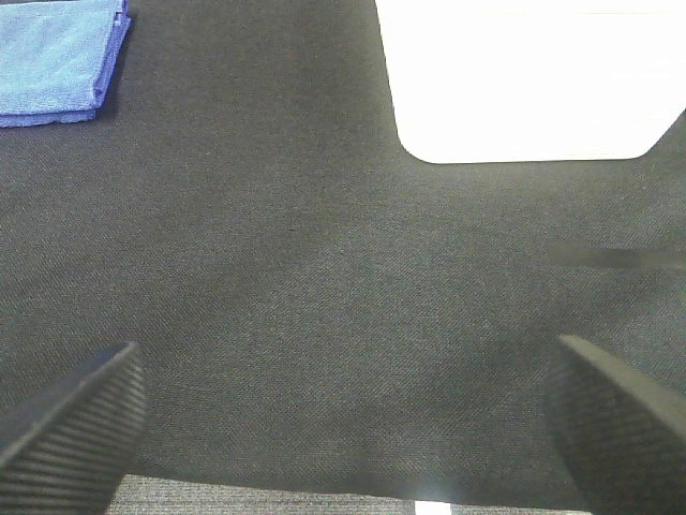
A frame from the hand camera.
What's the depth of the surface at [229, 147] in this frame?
The depth is 17.3 inches.
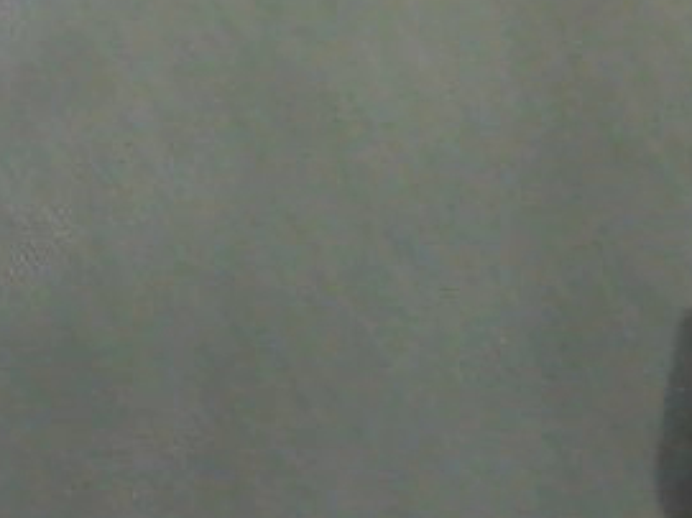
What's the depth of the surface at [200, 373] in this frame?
The depth is 16.1 inches.
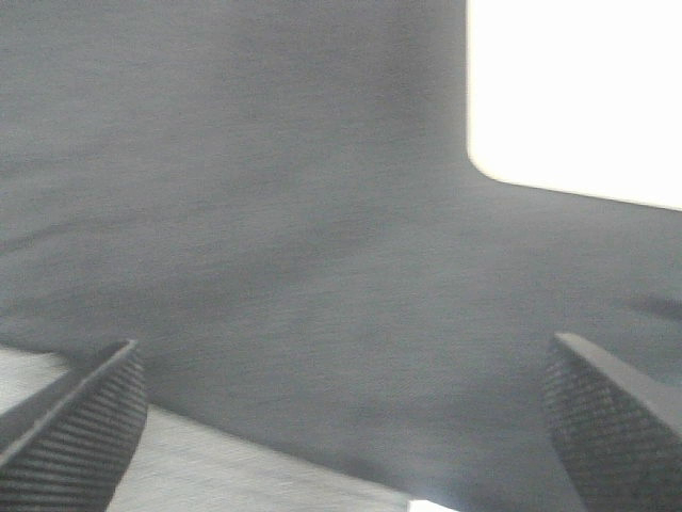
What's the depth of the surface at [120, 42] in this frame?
The depth is 19.2 inches.
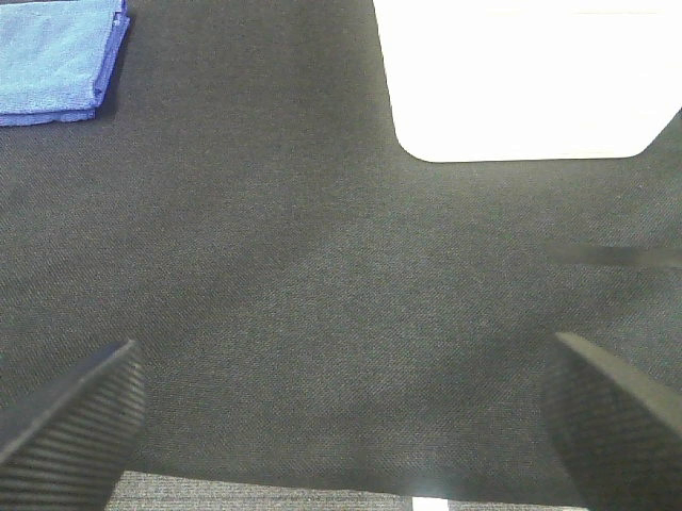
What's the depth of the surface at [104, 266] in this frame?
The depth is 14.8 inches.
